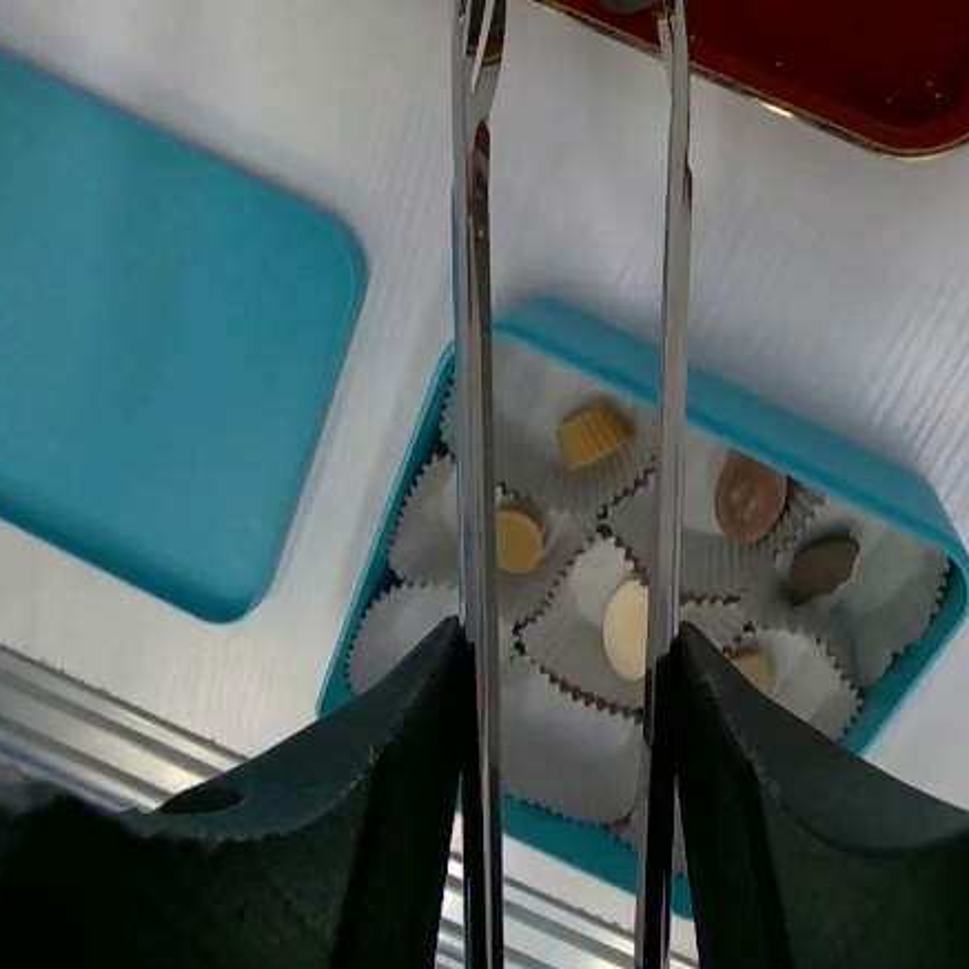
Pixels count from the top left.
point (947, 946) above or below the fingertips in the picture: below
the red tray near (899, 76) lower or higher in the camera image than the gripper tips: higher
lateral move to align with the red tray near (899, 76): 10 cm to the right
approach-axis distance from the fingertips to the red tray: 19 cm
